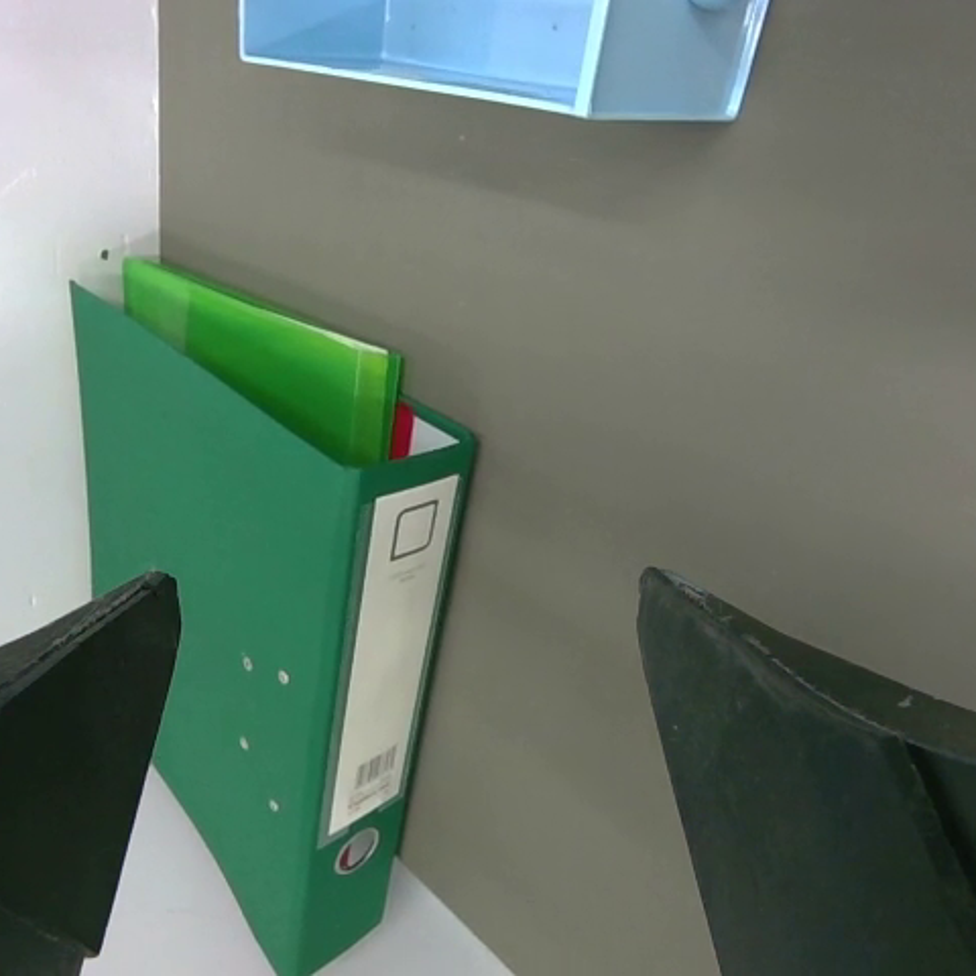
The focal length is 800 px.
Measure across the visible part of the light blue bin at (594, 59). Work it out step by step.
Real span ≈ 16.9 cm
Edge pixels: (245, 59), (751, 59)
Span in the image = 751 - 245 = 506 px
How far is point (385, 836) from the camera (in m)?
0.434
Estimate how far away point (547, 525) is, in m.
0.327
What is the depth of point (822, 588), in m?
0.250
